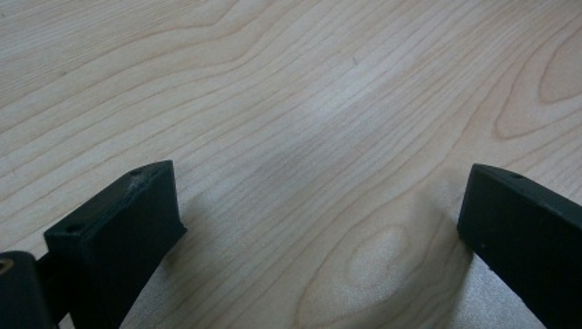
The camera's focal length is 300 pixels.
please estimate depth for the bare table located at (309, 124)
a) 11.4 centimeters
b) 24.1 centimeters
a
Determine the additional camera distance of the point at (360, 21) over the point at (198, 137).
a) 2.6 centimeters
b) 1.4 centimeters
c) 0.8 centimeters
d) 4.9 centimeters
a
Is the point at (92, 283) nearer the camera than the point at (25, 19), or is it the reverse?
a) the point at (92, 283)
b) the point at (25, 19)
a
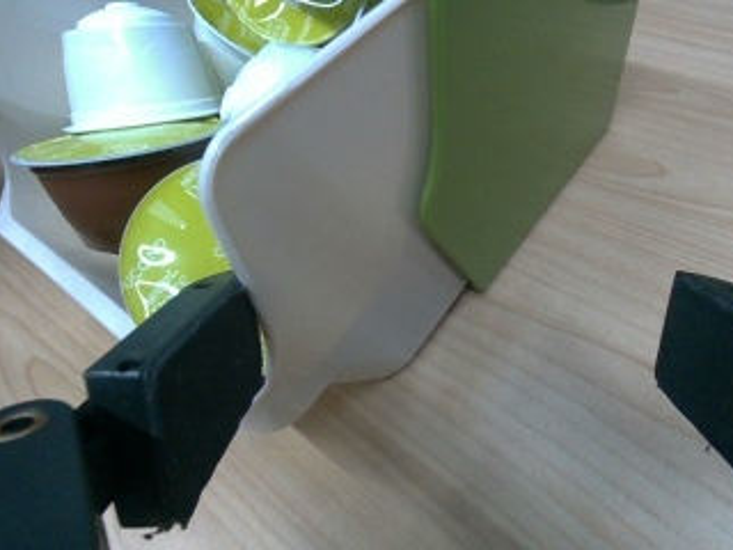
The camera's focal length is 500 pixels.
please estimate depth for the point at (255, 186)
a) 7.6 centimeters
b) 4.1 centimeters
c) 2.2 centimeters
a
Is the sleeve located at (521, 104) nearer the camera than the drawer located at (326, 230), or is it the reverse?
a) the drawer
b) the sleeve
a
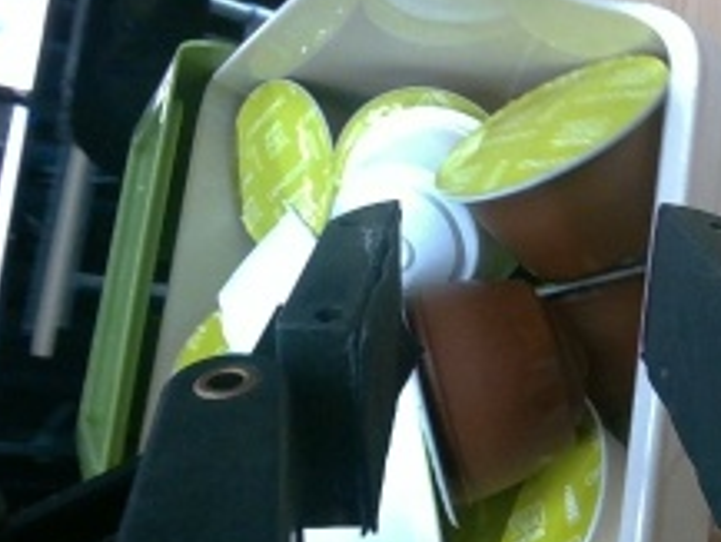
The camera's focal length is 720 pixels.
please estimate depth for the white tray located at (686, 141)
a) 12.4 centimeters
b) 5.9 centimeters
a
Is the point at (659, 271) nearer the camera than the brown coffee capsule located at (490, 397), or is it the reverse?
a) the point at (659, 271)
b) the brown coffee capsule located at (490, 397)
a
